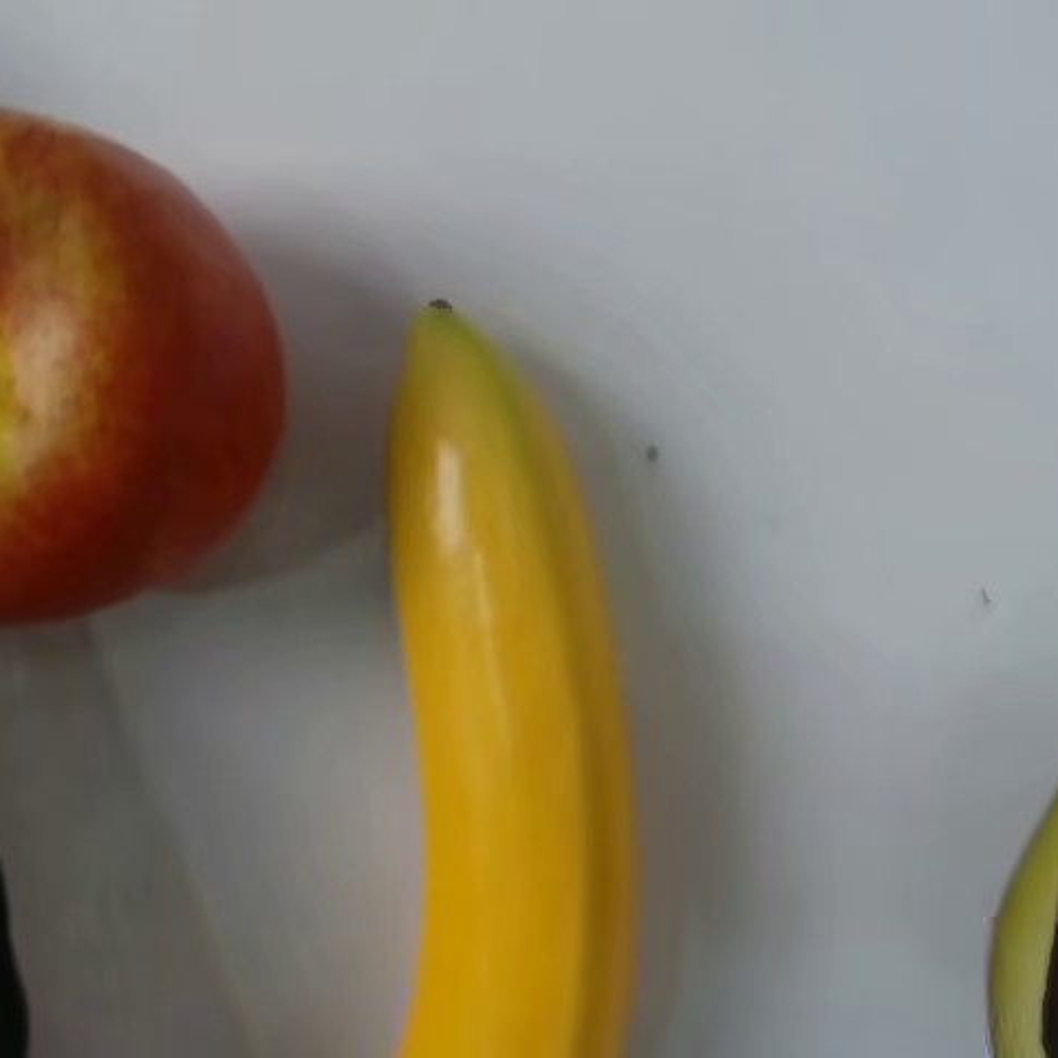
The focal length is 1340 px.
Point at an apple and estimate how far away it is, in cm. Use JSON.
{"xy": [7, 364], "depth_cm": 18.5}
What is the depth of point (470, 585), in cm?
21.3
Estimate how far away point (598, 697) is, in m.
0.22
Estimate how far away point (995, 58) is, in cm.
25.1
